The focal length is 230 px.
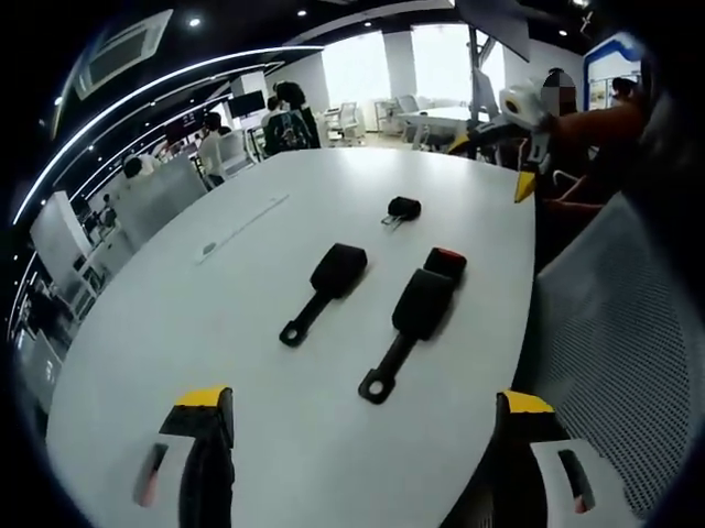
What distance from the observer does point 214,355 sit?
9.81 inches

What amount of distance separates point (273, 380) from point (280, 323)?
0.07m

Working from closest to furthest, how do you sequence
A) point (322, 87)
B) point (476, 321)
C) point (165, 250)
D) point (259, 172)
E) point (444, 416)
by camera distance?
1. point (444, 416)
2. point (476, 321)
3. point (165, 250)
4. point (259, 172)
5. point (322, 87)

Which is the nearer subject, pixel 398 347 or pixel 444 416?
pixel 444 416

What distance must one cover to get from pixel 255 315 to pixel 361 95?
4.58 m

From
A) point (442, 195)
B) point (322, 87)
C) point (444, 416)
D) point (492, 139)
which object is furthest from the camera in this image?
point (322, 87)

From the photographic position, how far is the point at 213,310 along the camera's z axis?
30.4 centimetres

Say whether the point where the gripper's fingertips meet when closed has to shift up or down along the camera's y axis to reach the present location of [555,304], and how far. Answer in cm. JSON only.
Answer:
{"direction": "up", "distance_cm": 2.9}

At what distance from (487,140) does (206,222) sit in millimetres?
677

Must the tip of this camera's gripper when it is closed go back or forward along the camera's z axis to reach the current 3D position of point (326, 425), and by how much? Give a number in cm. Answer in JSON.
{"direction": "forward", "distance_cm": 7.0}

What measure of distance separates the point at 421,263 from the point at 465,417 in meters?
0.20

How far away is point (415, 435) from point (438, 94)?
4.22 metres

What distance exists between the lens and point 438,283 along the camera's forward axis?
0.24 metres

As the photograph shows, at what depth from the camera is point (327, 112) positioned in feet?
10.79

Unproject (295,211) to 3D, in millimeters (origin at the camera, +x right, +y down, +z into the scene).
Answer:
(-140, -143, 464)

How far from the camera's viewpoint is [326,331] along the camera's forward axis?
258mm

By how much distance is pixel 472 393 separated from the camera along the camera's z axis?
0.19 m

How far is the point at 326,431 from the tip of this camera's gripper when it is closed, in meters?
0.11

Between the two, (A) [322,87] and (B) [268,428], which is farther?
(A) [322,87]

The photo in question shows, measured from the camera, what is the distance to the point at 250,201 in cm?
55.5

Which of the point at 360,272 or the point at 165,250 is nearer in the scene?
the point at 360,272

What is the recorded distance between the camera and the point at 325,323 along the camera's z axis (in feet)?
0.87

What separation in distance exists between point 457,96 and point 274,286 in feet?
13.31

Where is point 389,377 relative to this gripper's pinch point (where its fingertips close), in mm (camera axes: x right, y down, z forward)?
(22, 35, 92)

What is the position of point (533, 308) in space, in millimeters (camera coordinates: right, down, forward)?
(229, 39, 250)

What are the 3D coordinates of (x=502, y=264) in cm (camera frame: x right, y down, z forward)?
(19.9, -2.1, 28.9)

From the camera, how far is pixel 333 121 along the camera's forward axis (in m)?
3.35
